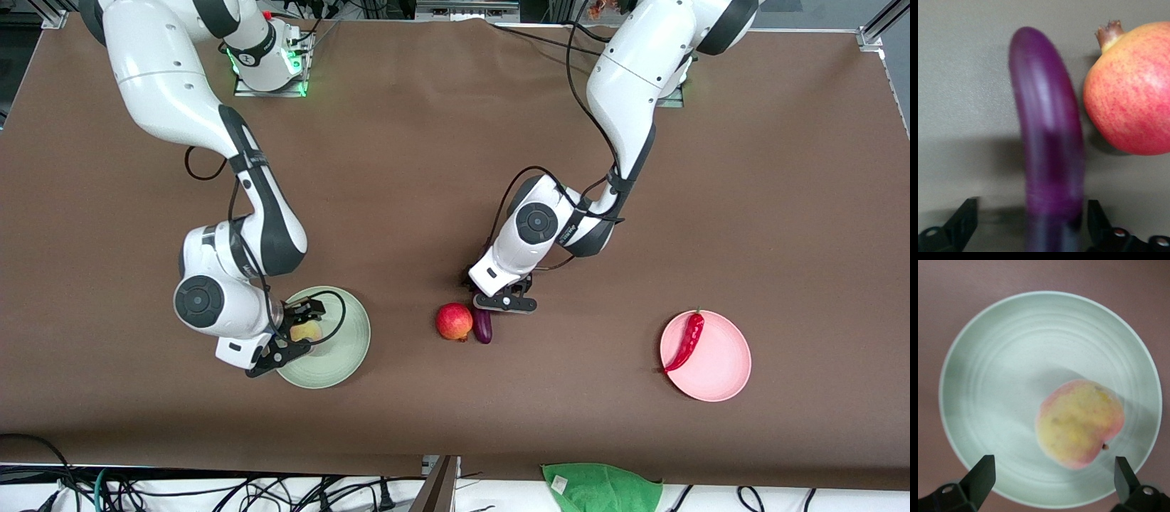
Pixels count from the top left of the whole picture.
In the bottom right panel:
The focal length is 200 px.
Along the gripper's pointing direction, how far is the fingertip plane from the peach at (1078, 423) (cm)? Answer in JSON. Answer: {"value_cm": 0.7}
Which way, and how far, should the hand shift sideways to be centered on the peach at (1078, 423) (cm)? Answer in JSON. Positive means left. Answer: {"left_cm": -1.8}
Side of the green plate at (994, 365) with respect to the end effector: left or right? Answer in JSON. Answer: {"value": "left"}
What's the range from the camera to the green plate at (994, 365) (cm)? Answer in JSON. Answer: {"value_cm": 22.4}
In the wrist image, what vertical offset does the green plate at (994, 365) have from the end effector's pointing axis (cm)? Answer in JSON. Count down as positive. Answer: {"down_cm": -7.6}
